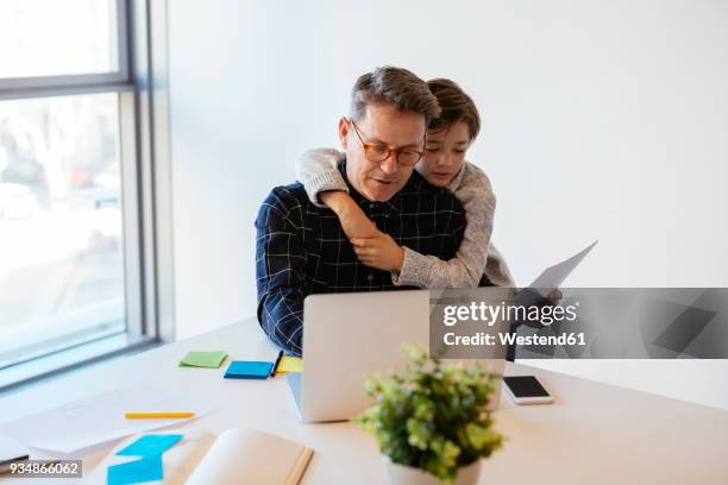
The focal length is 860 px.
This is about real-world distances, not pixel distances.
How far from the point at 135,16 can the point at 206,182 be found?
72 cm

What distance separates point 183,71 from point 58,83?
50 cm

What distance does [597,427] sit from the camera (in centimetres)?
162

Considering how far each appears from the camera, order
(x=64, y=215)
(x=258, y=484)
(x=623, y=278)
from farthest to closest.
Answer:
(x=64, y=215), (x=623, y=278), (x=258, y=484)

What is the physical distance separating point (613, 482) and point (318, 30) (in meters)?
2.22

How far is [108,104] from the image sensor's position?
3510 millimetres

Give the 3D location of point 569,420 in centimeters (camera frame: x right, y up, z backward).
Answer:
(39, -34, -164)

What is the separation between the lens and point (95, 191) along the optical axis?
3553 millimetres

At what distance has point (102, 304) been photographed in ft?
12.2

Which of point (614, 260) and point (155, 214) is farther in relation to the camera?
point (155, 214)

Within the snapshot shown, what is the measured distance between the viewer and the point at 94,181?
11.6 feet

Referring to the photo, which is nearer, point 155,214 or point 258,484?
point 258,484

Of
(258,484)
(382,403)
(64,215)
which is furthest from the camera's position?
(64,215)

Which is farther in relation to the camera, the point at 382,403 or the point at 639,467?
the point at 639,467

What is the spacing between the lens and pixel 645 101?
104 inches

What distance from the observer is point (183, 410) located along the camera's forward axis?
1.61 metres

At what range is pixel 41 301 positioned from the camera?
3477mm

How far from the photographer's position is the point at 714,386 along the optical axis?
266 centimetres

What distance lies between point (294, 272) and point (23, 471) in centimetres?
80

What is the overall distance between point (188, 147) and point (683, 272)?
1990 millimetres

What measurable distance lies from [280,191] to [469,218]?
1.63 ft

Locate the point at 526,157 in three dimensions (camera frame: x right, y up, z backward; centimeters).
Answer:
(54, 28, -286)

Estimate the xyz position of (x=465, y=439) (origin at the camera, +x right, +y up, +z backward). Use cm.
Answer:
(13, -25, -109)
